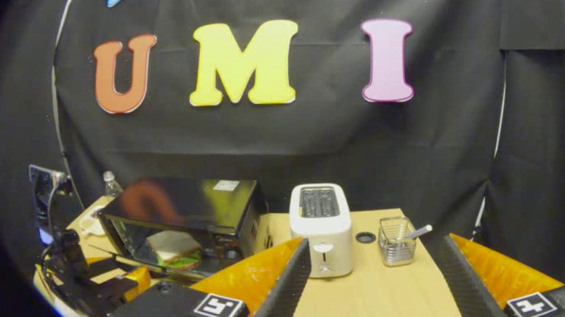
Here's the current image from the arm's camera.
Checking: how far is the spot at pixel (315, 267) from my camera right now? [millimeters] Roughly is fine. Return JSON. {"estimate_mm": 520}
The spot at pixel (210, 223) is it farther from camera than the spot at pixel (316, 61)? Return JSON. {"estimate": false}
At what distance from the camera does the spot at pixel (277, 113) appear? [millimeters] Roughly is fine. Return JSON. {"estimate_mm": 836}
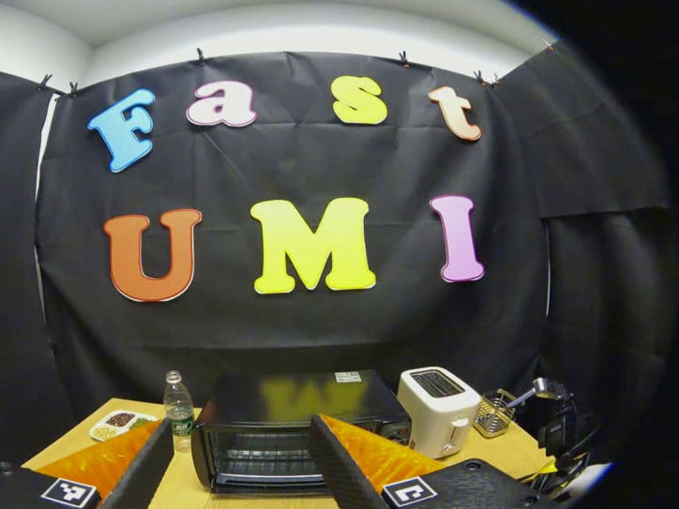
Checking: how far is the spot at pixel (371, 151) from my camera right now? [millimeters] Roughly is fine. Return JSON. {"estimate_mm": 892}
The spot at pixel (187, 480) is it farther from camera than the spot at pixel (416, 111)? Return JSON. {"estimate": false}
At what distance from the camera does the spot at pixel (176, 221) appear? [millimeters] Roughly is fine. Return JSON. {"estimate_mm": 727}
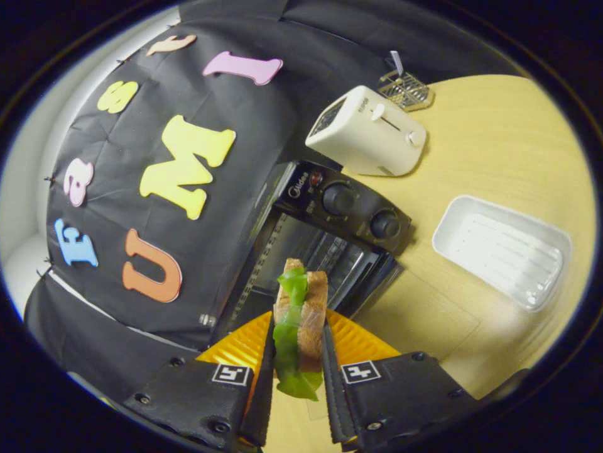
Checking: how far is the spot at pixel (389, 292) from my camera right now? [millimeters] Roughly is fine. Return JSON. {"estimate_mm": 257}
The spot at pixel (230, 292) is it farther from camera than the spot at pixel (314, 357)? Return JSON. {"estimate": true}
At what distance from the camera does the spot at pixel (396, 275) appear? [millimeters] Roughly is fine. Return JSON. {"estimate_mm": 262}
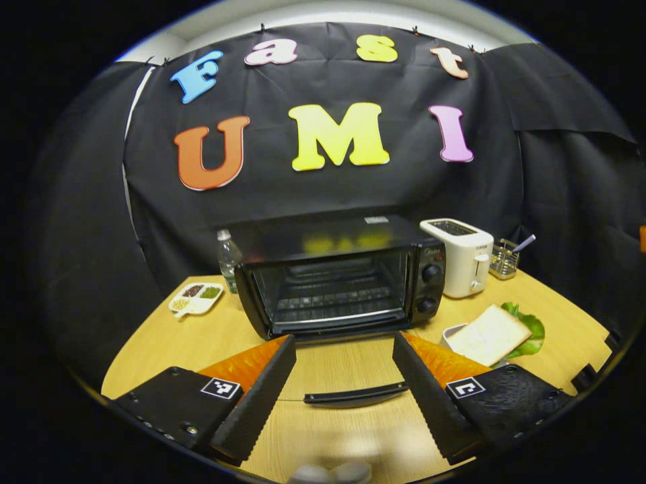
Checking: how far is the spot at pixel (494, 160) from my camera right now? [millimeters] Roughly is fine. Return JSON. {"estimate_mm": 627}
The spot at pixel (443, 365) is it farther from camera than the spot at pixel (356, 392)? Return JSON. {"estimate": false}
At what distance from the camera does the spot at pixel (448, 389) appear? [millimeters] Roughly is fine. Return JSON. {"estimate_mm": 57}
